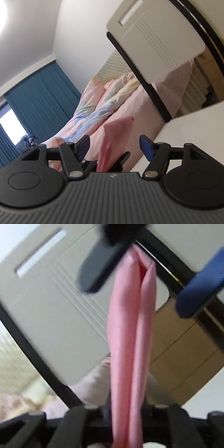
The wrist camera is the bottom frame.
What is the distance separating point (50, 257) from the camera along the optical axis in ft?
1.747

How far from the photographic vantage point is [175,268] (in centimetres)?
46.5

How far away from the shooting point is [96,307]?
51.2cm

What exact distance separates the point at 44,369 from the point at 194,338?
63.7cm

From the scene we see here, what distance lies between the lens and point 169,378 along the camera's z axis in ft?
3.143

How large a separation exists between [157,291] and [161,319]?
1.516ft

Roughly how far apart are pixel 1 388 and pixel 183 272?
1246 millimetres

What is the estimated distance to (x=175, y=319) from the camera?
3.114ft

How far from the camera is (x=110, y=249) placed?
111 millimetres

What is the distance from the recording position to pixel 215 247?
0.469m

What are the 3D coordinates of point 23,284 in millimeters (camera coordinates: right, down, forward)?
(-199, -115, 537)

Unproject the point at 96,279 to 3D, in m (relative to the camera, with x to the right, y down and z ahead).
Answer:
(-0.008, -0.027, 0.118)

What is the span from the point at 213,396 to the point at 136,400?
35.9 cm

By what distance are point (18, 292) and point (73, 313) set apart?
0.464 ft

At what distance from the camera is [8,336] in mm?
1374

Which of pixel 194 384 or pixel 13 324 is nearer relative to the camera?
pixel 13 324

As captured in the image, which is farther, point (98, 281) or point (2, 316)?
point (2, 316)

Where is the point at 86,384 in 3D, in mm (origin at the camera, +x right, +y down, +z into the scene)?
(-81, 152, 789)

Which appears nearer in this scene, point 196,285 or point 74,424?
point 74,424

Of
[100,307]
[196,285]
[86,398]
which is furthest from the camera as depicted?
[86,398]

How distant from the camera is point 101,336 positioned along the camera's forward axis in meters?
0.508

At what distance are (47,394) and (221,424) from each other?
0.807 m

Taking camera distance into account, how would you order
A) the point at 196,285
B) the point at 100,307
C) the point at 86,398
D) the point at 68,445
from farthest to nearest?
the point at 86,398 → the point at 100,307 → the point at 196,285 → the point at 68,445
